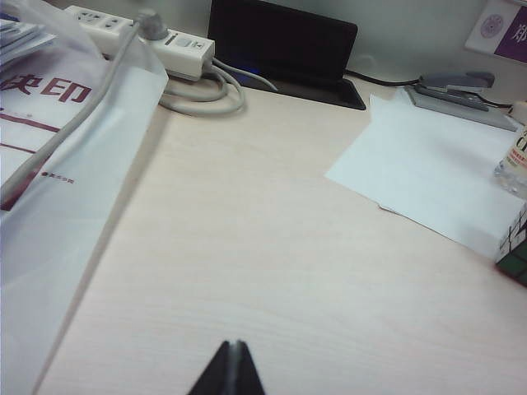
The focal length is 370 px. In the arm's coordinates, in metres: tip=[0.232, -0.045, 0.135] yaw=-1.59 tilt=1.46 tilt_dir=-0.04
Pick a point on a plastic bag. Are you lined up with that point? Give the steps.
Plastic bag: pixel (50, 164)
Going straight down, the gripper lands: below the picture
Error right in the picture ≈ -0.138 m
Error up in the picture ≈ 0.178 m
Picture right, in the arm's axes = (cos(yaw), sin(yaw)) = (cos(-1.59), sin(-1.59)) = (-0.019, -1.000)
Picture up, in the arm's axes = (-sin(yaw), cos(yaw)) = (1.000, -0.019)
Move = error right · picture right + error up · picture up = -0.138 · (-0.019, -1.000) + 0.178 · (1.000, -0.019) = (0.181, 0.135) m
Target = tip + move = (0.232, -0.045) + (0.181, 0.135) = (0.413, 0.090) m
Length of the move = √(0.181² + 0.135²) = 0.226 m
Lined up (within 0.02 m)? 0.226 ≥ 0.02, so no
